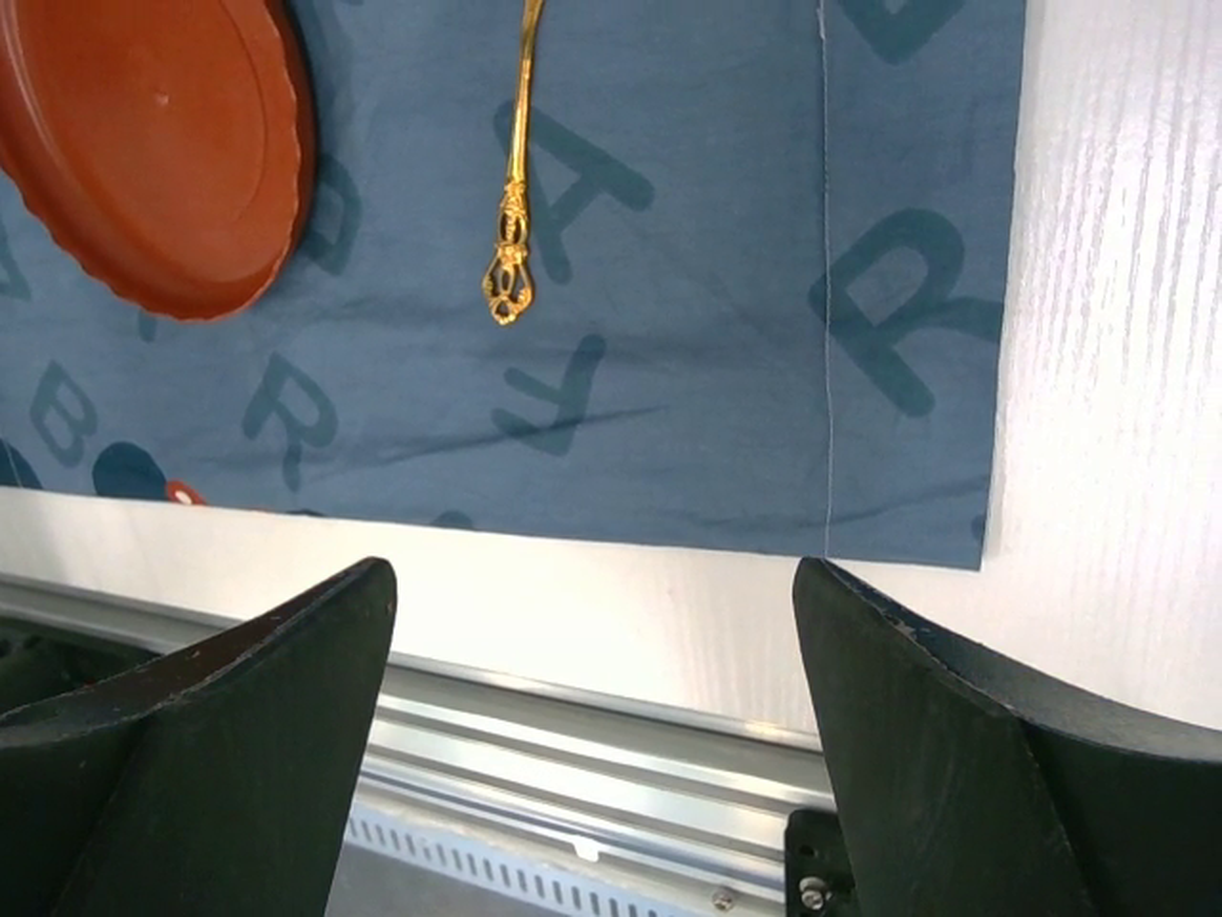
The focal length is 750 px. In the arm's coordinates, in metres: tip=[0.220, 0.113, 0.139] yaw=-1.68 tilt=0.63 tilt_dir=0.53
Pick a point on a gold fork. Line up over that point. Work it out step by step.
Gold fork: pixel (506, 281)
Where the gripper would land: (741, 399)
Gap right in the picture: about -0.089 m
Gap up in the picture: about 0.033 m
Picture right, in the arm's axes = (cos(yaw), sin(yaw)) = (cos(-1.68), sin(-1.68)) = (-0.109, -0.994)
Picture up, in the arm's axes = (-sin(yaw), cos(yaw)) = (0.994, -0.109)
Move = gap right * picture right + gap up * picture up = -0.089 * (-0.109, -0.994) + 0.033 * (0.994, -0.109) = (0.043, 0.085) m
Goal = tip + move = (0.220, 0.113) + (0.043, 0.085) = (0.263, 0.198) m
Distance to move = sqrt(0.043^2 + 0.085^2) = 0.095 m
Already lined up (within 0.02 m)? 0.095 >= 0.02, so no
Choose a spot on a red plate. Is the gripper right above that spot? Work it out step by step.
Red plate: pixel (159, 115)
Where the gripper would land: (741, 399)
Gap right in the picture: about -0.245 m
Gap up in the picture: about 0.090 m
Picture right, in the arm's axes = (cos(yaw), sin(yaw)) = (cos(-1.68), sin(-1.68)) = (-0.109, -0.994)
Picture up, in the arm's axes = (-sin(yaw), cos(yaw)) = (0.994, -0.109)
Move = gap right * picture right + gap up * picture up = -0.245 * (-0.109, -0.994) + 0.090 * (0.994, -0.109) = (0.116, 0.234) m
Goal = tip + move = (0.220, 0.113) + (0.116, 0.234) = (0.336, 0.347) m
Distance to move = sqrt(0.116^2 + 0.234^2) = 0.261 m
Lined up (within 0.02 m)? 0.261 >= 0.02, so no
